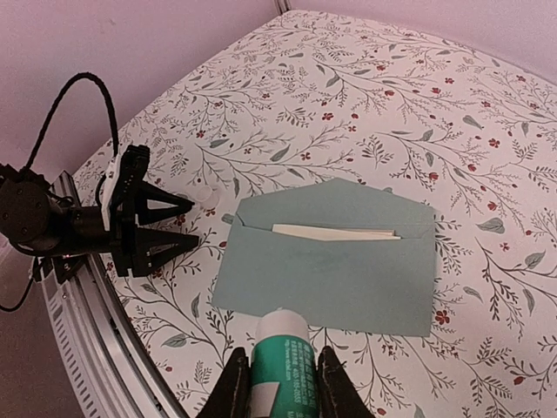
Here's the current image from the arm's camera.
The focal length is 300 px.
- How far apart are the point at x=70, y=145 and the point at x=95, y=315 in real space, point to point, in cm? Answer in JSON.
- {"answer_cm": 42.8}
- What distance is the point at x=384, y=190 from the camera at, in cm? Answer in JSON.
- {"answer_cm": 32.1}
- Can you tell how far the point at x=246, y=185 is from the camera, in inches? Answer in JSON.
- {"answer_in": 14.9}
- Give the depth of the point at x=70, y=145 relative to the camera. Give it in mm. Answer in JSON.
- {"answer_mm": 554}
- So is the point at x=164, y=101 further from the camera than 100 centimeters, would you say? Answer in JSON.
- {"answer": false}
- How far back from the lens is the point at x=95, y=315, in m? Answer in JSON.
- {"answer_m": 0.330}
